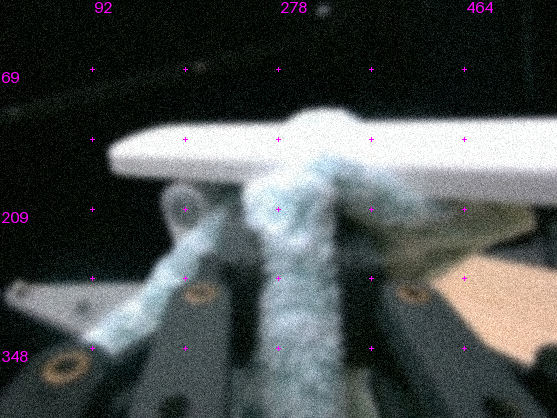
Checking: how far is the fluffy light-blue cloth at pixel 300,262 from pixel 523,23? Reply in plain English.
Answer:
The segment joining the fluffy light-blue cloth at pixel 300,262 and pixel 523,23 has a length of 2.38 m.
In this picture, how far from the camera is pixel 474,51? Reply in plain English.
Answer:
Along the camera's viewing axis, pixel 474,51 is 1.57 m out.
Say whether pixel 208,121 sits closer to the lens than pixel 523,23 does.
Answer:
yes
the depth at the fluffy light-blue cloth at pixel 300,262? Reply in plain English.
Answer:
The fluffy light-blue cloth at pixel 300,262 has a depth from the camera of 0.08 m.
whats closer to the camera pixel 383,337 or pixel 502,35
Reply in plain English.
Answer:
Between pixel 383,337 and pixel 502,35, the one that comes first in depth is pixel 383,337.
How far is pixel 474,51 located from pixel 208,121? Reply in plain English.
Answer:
A straight line from pixel 474,51 to pixel 208,121 would be 1.11 m long.
